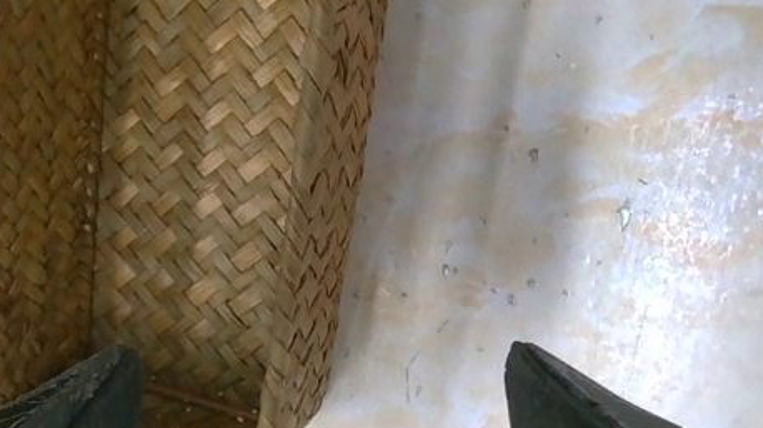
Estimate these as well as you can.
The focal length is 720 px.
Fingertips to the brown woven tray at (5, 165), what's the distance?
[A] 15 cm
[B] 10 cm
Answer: B
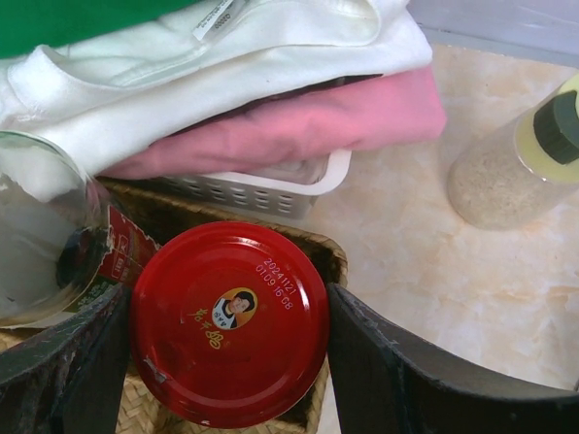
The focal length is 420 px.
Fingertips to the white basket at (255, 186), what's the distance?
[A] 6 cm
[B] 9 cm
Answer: B
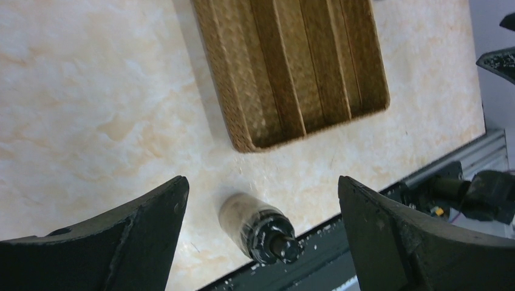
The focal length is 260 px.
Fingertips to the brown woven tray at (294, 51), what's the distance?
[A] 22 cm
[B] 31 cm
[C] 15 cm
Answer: B
